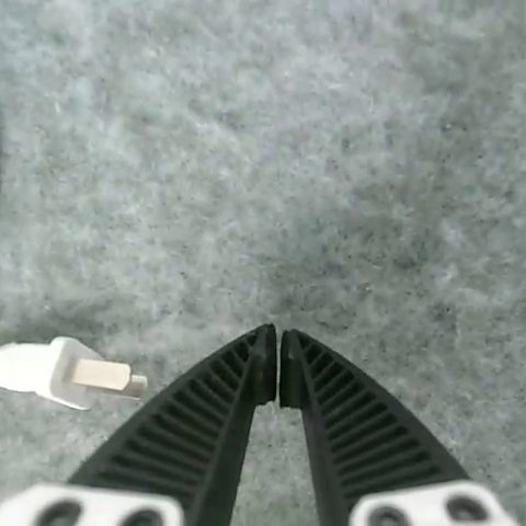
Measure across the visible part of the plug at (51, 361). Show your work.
True size ≈ 1.5 cm
Edges: (43, 397), (58, 336)
Apparent size = √((58 − 43)² + (397 − 336)²) = 63 px
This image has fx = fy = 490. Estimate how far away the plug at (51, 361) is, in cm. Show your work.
Depth = focal length × true size / apparent size = 490 × 1.5 / 63 = 11.7 cm
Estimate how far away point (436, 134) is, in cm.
13.7
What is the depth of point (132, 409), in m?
0.140
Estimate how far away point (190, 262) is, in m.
0.137
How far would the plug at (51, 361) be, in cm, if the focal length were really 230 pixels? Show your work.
Depth = focal length × true size / apparent size = 230 × 1.5 / 63 = 5.5 cm
